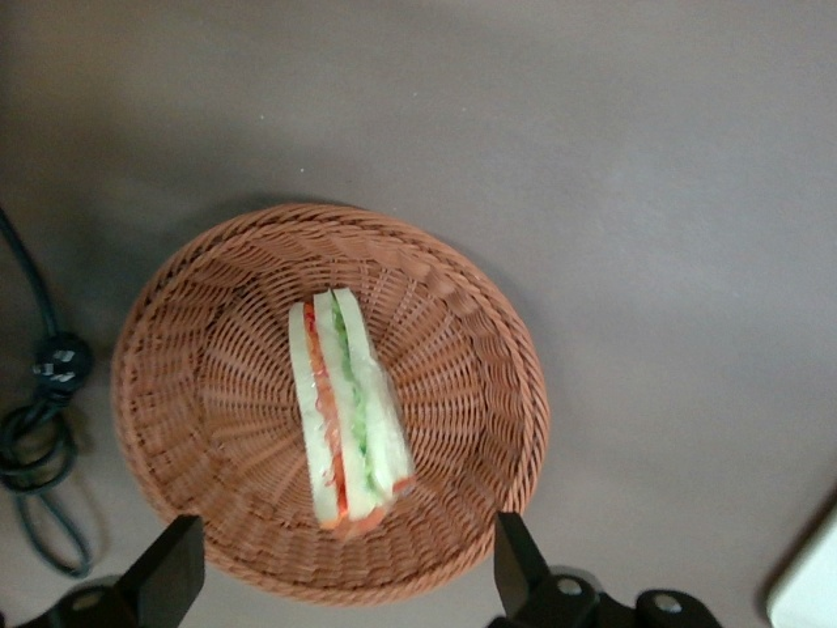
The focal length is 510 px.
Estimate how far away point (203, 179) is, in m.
0.356
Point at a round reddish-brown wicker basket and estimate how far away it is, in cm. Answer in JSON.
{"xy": [196, 393], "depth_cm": 38.7}
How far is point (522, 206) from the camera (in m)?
0.351
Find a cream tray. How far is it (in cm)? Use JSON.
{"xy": [807, 588], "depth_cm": 41.9}
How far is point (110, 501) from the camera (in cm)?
43.2
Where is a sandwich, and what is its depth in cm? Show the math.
Pixel: (345, 406)
Edge pixels: (301, 415), (394, 401)
Size in pixels = √((394 - 301)² + (415 - 401)²) = 94 px
Actual size ≈ 5.8 cm
Depth = focal length × actual size / size in pixels = 510 × 5.8 / 94 = 31.5 cm
